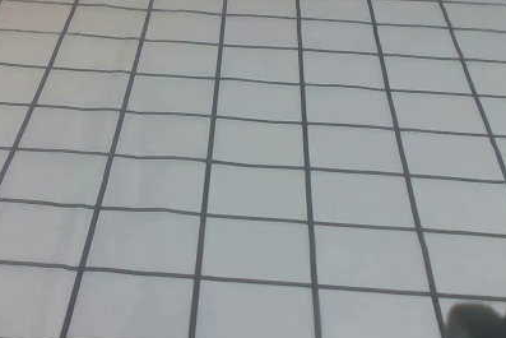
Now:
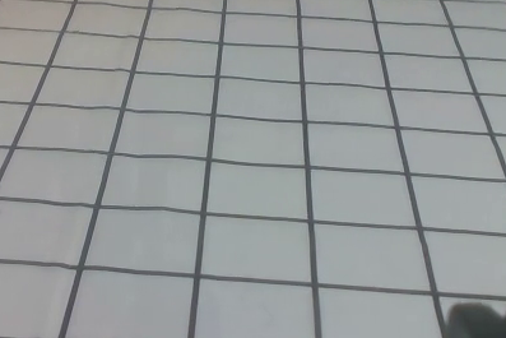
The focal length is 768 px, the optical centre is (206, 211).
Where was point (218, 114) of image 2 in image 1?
[218, 115]
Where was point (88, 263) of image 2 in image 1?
[89, 264]
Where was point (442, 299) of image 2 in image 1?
[442, 300]
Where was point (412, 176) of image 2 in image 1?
[411, 178]
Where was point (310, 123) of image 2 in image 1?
[309, 124]
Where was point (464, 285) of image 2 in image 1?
[464, 286]
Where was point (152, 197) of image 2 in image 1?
[152, 198]
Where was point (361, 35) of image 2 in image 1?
[360, 36]
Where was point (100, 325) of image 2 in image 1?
[100, 326]
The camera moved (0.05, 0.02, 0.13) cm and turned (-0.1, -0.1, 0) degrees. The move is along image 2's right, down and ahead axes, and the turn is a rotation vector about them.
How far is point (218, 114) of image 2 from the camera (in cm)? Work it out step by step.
Match in image 1: (218, 115)
Lens distortion: small
With the camera's turn undone = (218, 115) rotated by (0.1, 0.1, 0) degrees = (219, 114)
Parallax in x = 219 − 218 = 1 px, too small to triangulate
Estimated depth ≈ 40.1 cm
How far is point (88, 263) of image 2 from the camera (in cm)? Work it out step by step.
Match in image 1: (89, 264)
Lens distortion: small
With the camera's turn undone = (89, 264) rotated by (0.1, 0.1, 0) degrees = (90, 263)
Parallax in x = 90 − 88 = 2 px, too small to triangulate
Estimated depth ≈ 31.4 cm
